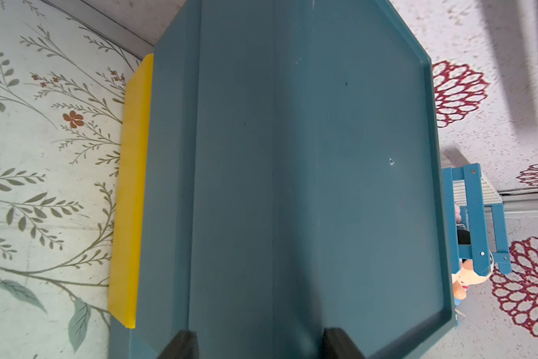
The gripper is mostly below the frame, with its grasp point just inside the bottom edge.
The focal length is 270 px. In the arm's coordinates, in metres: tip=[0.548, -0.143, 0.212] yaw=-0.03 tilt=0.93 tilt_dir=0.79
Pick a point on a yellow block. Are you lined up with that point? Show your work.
Yellow block: pixel (129, 275)
Going straight down, the gripper lands at: (265, 342)
Error right in the image ≈ -0.008 m
Error up in the image ≈ 0.011 m
Image right, in the arm's axes = (cos(yaw), sin(yaw)) = (cos(-0.03), sin(-0.03)) = (1.000, -0.030)
Image up, in the arm's axes = (-sin(yaw), cos(yaw)) = (0.030, 1.000)
Move = error right × image right + error up × image up = -0.008 × (1.000, -0.030) + 0.011 × (0.030, 1.000) = (-0.008, 0.011) m
Goal = tip + move = (0.548, -0.143) + (-0.008, 0.011) = (0.540, -0.132) m
Distance to move = √((-0.008)² + 0.011²) = 0.014 m
Lined up (within 0.02 m)? 0.014 < 0.02, so yes
